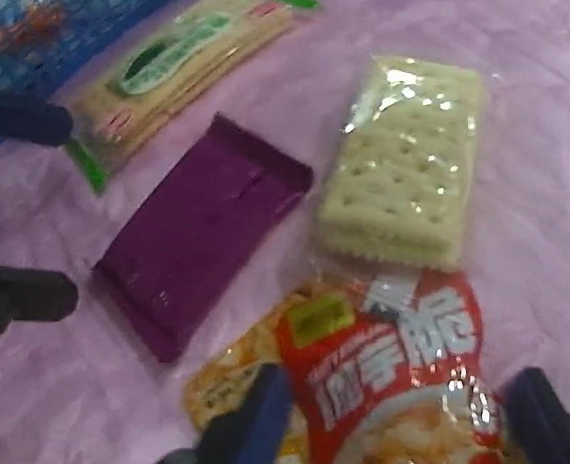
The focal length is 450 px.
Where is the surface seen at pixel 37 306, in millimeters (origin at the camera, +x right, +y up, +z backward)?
(-64, -17, -98)

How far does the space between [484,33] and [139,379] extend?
0.634 feet

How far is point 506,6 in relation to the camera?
0.18 meters

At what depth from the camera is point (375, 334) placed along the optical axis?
0.10 meters

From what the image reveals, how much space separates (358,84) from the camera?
0.17m

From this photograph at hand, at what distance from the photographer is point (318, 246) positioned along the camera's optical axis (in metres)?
0.13

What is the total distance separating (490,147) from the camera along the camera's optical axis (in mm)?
138

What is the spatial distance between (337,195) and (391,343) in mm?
43

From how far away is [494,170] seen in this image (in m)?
0.13

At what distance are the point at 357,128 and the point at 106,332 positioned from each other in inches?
4.11

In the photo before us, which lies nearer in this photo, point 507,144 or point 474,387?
point 474,387

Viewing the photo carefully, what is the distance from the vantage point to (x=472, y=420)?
0.09 metres

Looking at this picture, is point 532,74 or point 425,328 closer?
point 425,328

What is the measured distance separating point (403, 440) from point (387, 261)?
5.0 centimetres

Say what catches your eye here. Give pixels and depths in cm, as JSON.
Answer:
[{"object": "green-trim cracker pack", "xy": [184, 58], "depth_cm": 18.0}, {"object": "red-orange snack bag", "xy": [400, 420], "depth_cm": 8.8}, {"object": "plain cracker pack", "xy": [400, 167], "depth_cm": 12.2}]

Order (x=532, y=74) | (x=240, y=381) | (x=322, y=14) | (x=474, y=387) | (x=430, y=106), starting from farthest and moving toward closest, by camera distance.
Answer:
1. (x=322, y=14)
2. (x=532, y=74)
3. (x=430, y=106)
4. (x=240, y=381)
5. (x=474, y=387)

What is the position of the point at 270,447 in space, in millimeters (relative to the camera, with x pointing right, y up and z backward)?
(-5, -47, -90)

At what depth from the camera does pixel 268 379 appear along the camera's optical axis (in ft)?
0.33
